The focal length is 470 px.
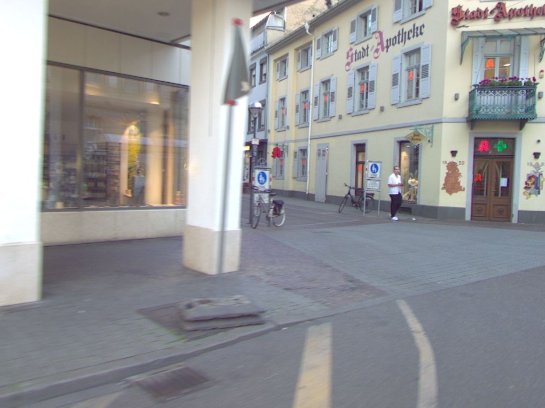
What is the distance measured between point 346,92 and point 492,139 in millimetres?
7111

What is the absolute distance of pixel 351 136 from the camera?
2392 cm

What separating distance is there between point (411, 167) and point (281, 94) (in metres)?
14.0

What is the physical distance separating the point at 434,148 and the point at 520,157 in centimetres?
311

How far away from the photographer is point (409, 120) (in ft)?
65.9

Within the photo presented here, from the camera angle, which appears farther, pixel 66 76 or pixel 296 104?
pixel 296 104

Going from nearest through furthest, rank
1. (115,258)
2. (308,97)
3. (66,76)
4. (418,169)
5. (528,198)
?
(115,258), (66,76), (528,198), (418,169), (308,97)

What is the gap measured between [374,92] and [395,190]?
6.67 m

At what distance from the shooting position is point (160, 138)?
37.6ft

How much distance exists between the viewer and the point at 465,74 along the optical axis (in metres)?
18.2

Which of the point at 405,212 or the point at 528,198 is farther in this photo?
the point at 405,212

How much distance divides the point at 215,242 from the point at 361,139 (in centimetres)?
1767

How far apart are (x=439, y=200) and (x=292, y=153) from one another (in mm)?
13392

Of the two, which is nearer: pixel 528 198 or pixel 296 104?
pixel 528 198

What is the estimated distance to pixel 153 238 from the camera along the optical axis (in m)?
9.70

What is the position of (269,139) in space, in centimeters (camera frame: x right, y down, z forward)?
(-27, -452, 3387)

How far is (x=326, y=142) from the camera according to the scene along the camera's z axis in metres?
26.2

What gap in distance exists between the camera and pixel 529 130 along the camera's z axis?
17909 millimetres

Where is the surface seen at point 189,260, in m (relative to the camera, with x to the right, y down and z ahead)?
(-1.32, 0.85, 7.25)

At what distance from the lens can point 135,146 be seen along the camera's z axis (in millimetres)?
15825

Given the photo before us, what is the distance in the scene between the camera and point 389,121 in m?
21.3

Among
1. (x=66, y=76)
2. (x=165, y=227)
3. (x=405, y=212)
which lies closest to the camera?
(x=66, y=76)

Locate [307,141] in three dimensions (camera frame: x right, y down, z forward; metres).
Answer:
(2.14, -3.72, 29.17)
